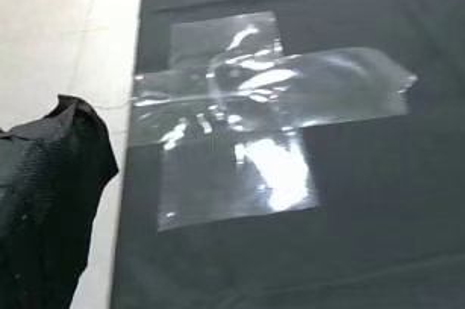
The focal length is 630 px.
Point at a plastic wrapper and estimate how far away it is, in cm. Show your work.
Pixel: (226, 112)
Opposite edges: (131, 132), (403, 92)
Apparent size = sqrt((403 - 131)**2 + (132 - 92)**2) = 275 px
Real size ~ 12.6 cm
Depth = focal length * real size / apparent size = 630 * 12.6 / 275 = 28.9 cm
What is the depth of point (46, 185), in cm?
7.8
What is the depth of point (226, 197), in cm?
24.3
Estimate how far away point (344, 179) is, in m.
0.247
